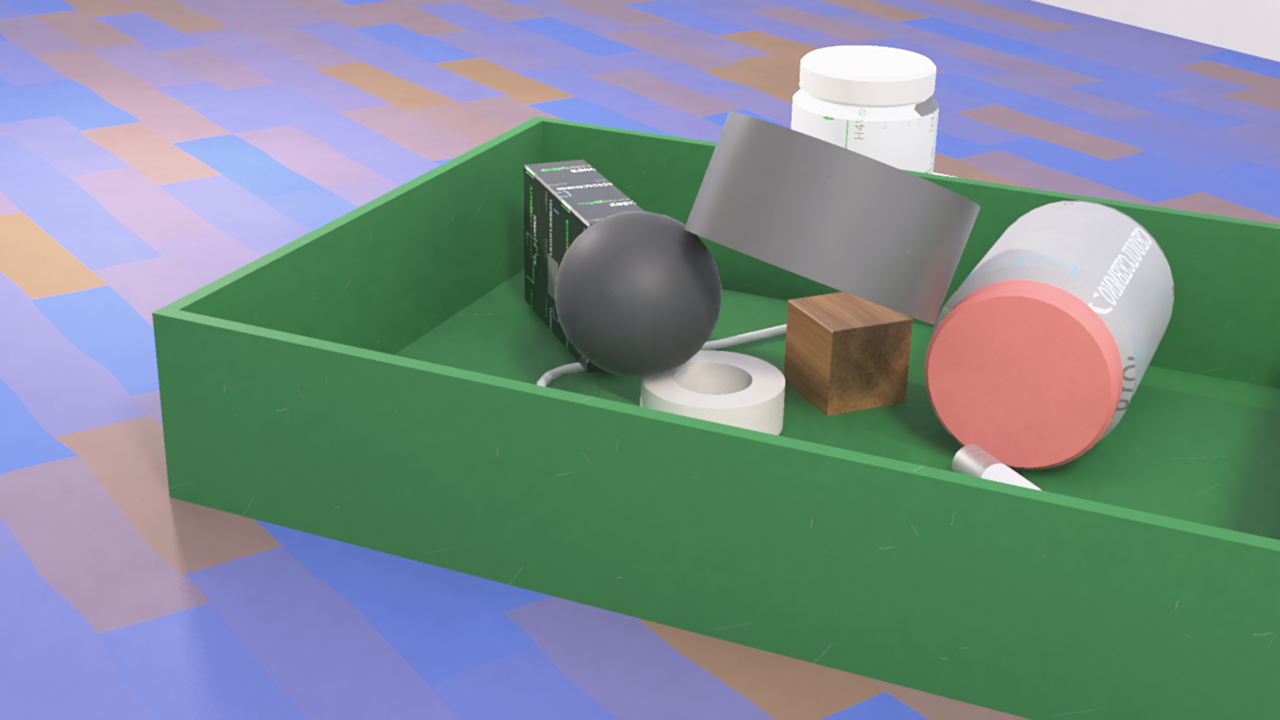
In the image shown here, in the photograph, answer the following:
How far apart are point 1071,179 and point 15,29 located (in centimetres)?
81.0

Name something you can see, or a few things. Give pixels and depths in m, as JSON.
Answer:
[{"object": "ball", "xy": [638, 294], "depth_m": 0.682}]

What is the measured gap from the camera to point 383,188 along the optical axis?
1.026 metres

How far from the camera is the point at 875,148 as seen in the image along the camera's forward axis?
831 millimetres

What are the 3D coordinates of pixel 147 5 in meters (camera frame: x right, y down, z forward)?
(-0.402, -0.289, 1.456)

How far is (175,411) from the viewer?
0.657 metres

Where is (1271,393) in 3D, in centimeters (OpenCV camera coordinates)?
(27.5, 1.5, 77.6)

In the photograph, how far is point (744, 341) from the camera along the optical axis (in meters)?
0.814

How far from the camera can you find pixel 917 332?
83.3cm

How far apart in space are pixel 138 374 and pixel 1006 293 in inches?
14.70

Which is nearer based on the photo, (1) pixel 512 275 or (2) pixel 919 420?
(2) pixel 919 420

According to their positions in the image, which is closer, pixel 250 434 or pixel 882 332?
pixel 250 434

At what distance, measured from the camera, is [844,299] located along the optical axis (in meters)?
0.764

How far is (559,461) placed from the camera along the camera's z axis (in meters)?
0.592

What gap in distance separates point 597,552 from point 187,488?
17.1 centimetres

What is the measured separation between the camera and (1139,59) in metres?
1.354

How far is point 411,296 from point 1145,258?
0.318 metres

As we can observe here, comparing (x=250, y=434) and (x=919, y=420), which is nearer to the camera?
(x=250, y=434)
